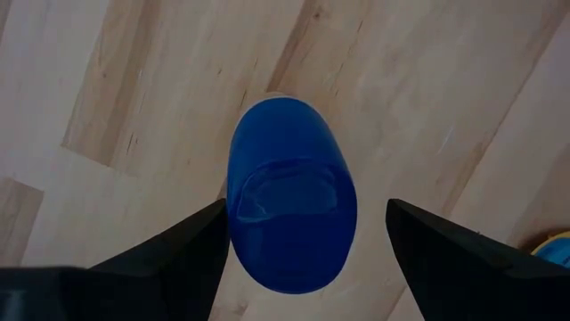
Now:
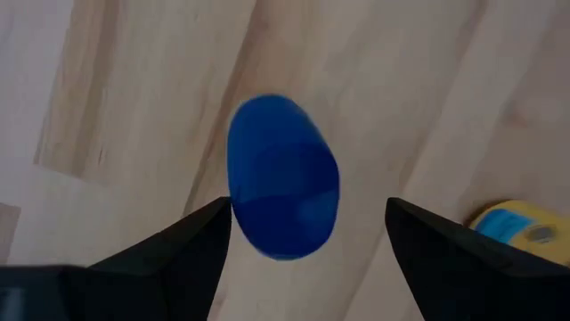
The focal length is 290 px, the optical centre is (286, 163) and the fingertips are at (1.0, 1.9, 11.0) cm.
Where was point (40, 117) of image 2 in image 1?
[73, 95]
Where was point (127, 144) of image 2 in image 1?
[159, 134]
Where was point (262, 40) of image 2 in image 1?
[314, 28]
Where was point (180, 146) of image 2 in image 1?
[213, 140]
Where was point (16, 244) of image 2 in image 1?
[36, 232]
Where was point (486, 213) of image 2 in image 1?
[549, 241]
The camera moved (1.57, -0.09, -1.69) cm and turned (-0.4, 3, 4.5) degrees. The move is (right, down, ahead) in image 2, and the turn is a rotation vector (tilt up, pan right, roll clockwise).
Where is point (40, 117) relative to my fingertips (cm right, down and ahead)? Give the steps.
Match in image 1: (73, 95)
Lens distortion: small
Corrected for the turn = (73, 95) rotated by (0.4, -3, -4.5) degrees = (43, 108)
Disparity in y = 108 - 117 = -9 px, too small to triangulate
Estimated depth ≈ 16.8 cm
Right of the camera ≈ -14.5 cm
Down from the camera ≈ -2.7 cm
From the fingertips = (right, down, depth) - fingertips = (-14.5, -2.7, 16.8) - (1.0, 1.9, 11.0) = (-15.5, -4.6, 5.8) cm
If I closed now, would that point be between the fingertips? no
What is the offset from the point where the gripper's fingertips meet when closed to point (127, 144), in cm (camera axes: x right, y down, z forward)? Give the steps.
Match in image 1: (159, 134)
Lens distortion: small
Corrected for the turn = (159, 134) rotated by (0.4, -3, -4.5) degrees = (138, 142)
Disparity in x = 138 - 127 = 11 px
Pixels from centre = 138 - 286 = -148 px
Depth = (focal length * move right - pixels from centre * move ahead) / disparity = (290 * 1.57 - (-148) * (-1.69)) / 11 = (455.3 - 250.12) / 11 = 205.18 / 11 = 18.7 cm
Right of the camera = (x - centre x) * depth / focal length = (127 - 286) * 18.7 / 290 = -10.3 cm
Down from the camera = (y - centre y) * depth / focal length = (144 - 163) * 18.7 / 290 = -1.2 cm
From the fingertips = (right, down, depth) - fingertips = (-10.3, -1.2, 18.7) - (1.0, 1.9, 11.0) = (-11.3, -3.1, 7.7) cm
If I closed now, would that point be between the fingertips? no
